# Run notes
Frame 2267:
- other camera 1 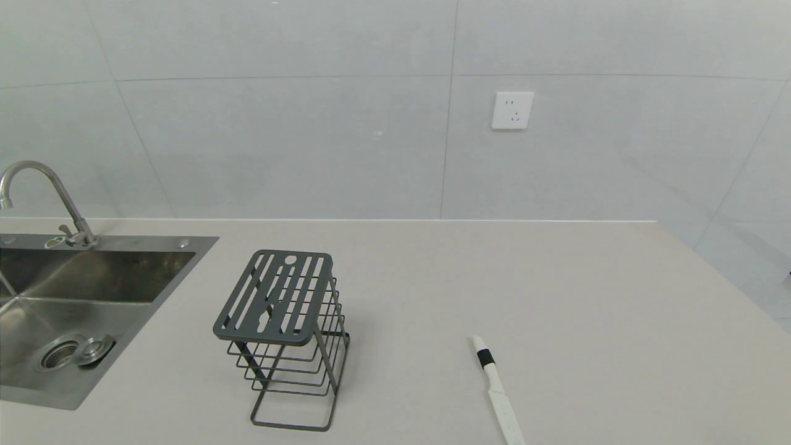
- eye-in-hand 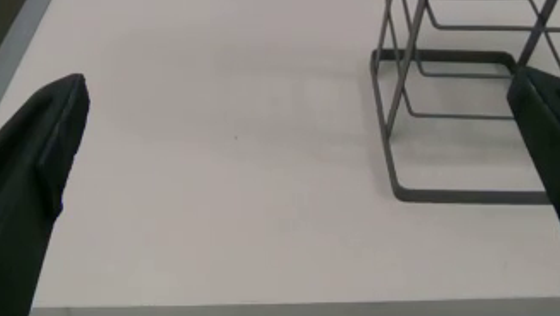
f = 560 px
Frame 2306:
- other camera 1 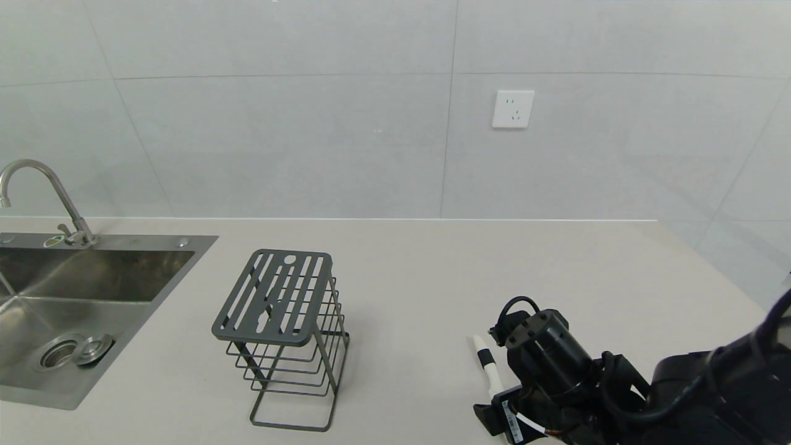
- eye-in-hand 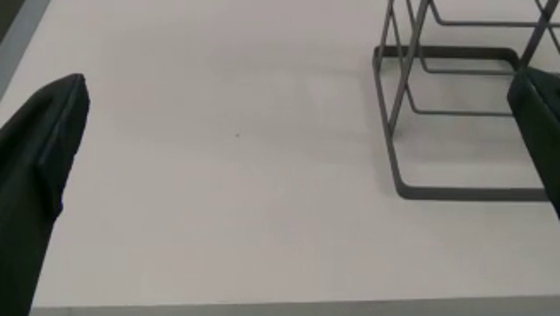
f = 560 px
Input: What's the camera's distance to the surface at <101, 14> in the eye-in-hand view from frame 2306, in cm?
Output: 48
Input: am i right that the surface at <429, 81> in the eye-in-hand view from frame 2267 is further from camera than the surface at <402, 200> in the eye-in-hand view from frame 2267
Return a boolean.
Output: True
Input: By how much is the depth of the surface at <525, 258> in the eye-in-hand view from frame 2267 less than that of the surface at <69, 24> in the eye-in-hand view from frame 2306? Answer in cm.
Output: 15
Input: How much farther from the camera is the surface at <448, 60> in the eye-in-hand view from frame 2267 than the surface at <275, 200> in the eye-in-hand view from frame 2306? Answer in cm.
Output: 10
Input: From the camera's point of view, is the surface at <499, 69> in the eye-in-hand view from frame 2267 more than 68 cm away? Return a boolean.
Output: False
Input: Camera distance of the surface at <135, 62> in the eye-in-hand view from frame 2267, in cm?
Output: 44
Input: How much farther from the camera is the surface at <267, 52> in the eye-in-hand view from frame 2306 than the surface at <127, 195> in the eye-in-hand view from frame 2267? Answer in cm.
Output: 10
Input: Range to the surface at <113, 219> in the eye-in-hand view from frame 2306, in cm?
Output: 33
